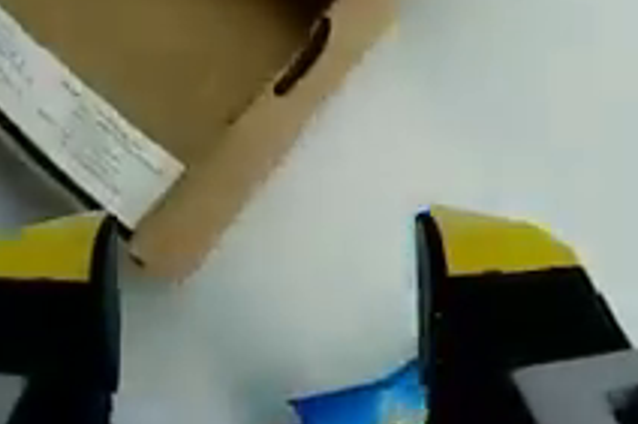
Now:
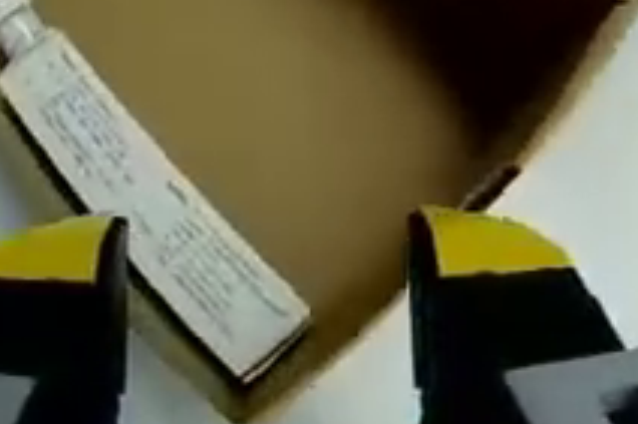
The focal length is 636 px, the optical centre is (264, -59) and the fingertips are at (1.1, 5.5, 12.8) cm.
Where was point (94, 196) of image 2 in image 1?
[5, 100]
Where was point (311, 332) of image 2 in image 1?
[184, 179]
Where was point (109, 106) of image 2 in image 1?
[11, 28]
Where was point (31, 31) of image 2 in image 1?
out of view
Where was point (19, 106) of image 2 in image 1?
out of view
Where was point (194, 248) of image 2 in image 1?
[86, 129]
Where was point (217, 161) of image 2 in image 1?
[100, 61]
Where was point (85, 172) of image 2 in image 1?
out of view
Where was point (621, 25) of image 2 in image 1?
out of view
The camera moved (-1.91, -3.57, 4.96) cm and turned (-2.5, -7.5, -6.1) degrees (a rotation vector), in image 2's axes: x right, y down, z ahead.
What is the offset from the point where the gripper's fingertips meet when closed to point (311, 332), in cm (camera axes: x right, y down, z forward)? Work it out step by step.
Same point in image 1: (184, 179)
Lens distortion: too large to triangulate
Estimated depth ≈ 14.7 cm
Right of the camera ≈ 1.3 cm
Down from the camera ≈ 10.5 cm
Offset = (right, down, depth) - fingertips = (1.3, 10.5, 14.7) - (1.1, 5.5, 12.8) = (0.2, 5.0, 1.9) cm
Between the fingers? no
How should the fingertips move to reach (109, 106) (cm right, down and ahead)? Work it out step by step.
Same point in image 1: (11, 28)
Lens distortion: large, but it mostly cancels out here
With the camera's turn undone = (11, 28) rotated by (2.5, 7.5, 6.1) degrees = (98, -25)
Parallax in y = -25 - 106 = -131 px
Pixels from centre = -25 - (-59) = 34 px
Depth = (focal length × move down - pixels from centre × move ahead) / parallax = (636 × (-3.57) - 34 × 4.96) / (-131) = (-2270.52 - 168.64) / (-131) = -2439.16 / (-131) = 18.6 cm
Right of the camera ≈ -4.7 cm
Down from the camera ≈ 5.1 cm
Offset = (right, down, depth) - fingertips = (-4.7, 5.1, 18.6) - (1.1, 5.5, 12.8) = (-5.8, -0.4, 5.8) cm
Between the fingers? no
